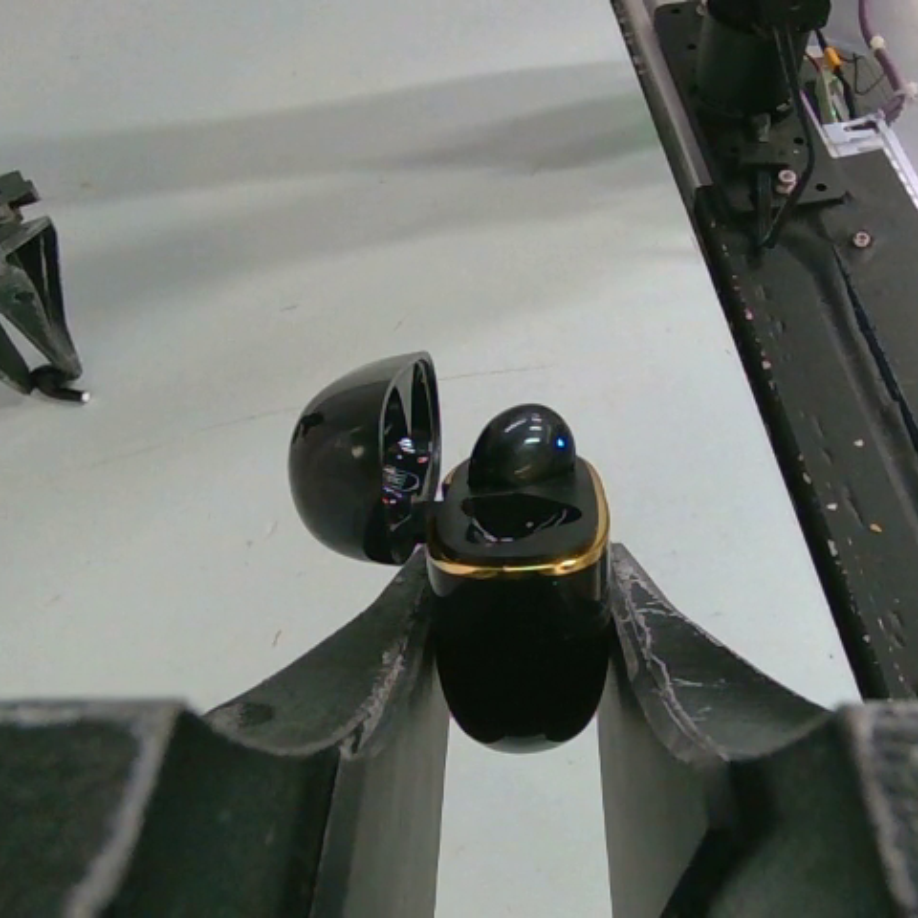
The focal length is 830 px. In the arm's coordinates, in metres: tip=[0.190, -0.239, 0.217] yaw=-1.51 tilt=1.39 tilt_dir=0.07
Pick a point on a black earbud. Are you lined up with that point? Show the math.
Black earbud: pixel (524, 450)
Spot straight below the gripper: (530, 565)
Offset right in the picture ≈ 0.003 m
Offset up in the picture ≈ -0.003 m
Picture right, in the arm's axes = (cos(yaw), sin(yaw)) = (cos(-1.51), sin(-1.51)) = (0.061, -0.998)
Picture up, in the arm's axes = (-sin(yaw), cos(yaw)) = (0.998, 0.061)
Move = offset right * picture right + offset up * picture up = 0.003 * (0.061, -0.998) + (-0.003) * (0.998, 0.061) = (-0.003, -0.003) m
Target = tip + move = (0.190, -0.239) + (-0.003, -0.003) = (0.187, -0.242) m
Length of the move = sqrt((-0.003)^2 + (-0.003)^2) = 0.004 m
Lined up (within 0.02 m)? 0.004 < 0.02, so yes
